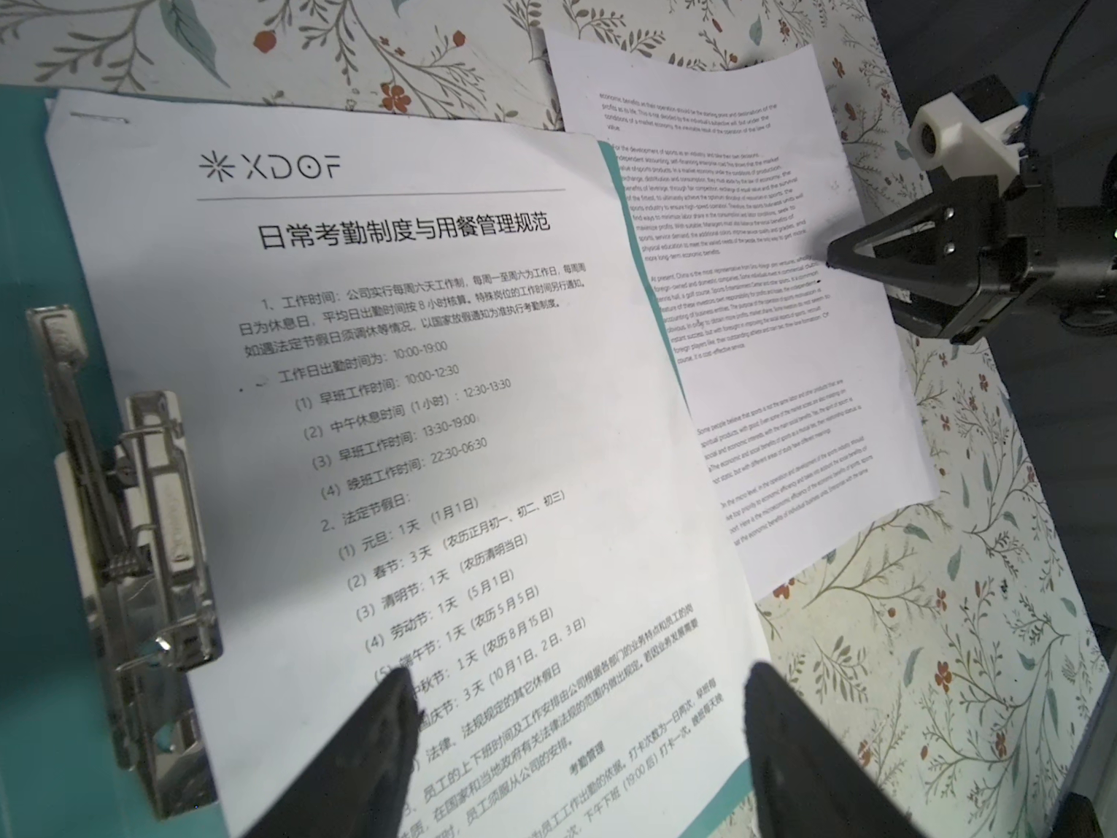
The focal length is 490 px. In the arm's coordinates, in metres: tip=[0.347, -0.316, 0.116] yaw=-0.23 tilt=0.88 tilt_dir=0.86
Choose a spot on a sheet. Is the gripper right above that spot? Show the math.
Sheet: at (736, 176)
Where the gripper would land: (442, 640)
Offset right in the picture ≈ 0.172 m
Offset up in the picture ≈ 0.251 m
Picture right, in the arm's axes = (cos(yaw), sin(yaw)) = (cos(-0.23), sin(-0.23)) = (0.974, -0.228)
Picture up, in the arm's axes = (-sin(yaw), cos(yaw)) = (0.228, 0.974)
Move = offset right · picture right + offset up · picture up = 0.172 · (0.974, -0.228) + 0.251 · (0.228, 0.974) = (0.225, 0.205) m
Goal = tip + move = (0.347, -0.316) + (0.225, 0.205) = (0.572, -0.111) m
Distance to move = √(0.225² + 0.205²) = 0.304 m
Lined up (within 0.02 m)? 0.304 ≥ 0.02, so no
